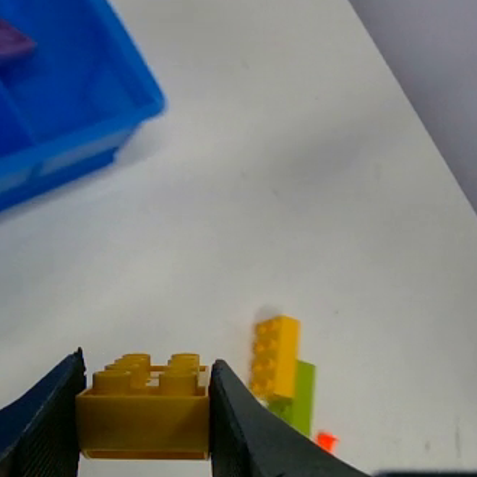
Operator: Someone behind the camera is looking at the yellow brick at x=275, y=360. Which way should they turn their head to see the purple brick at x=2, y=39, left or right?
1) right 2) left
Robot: 2) left
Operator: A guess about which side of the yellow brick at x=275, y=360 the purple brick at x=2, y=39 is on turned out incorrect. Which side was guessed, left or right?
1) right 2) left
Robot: 1) right
